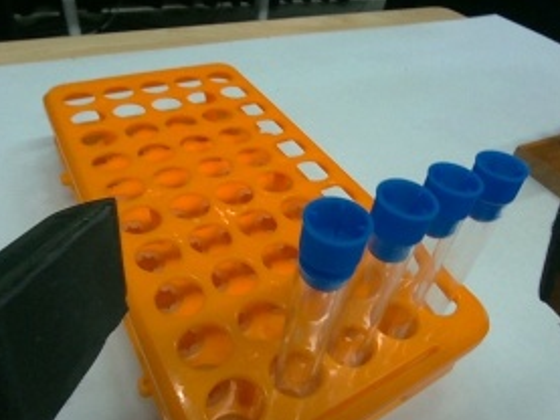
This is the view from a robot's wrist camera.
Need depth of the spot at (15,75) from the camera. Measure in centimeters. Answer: 36 cm.
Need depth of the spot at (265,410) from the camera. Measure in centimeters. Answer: 14 cm.
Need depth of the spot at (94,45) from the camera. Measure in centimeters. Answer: 45 cm.
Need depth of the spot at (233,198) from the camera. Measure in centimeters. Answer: 21 cm.
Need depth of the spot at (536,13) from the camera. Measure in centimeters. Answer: 110 cm.
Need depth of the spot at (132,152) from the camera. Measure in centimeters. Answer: 23 cm.
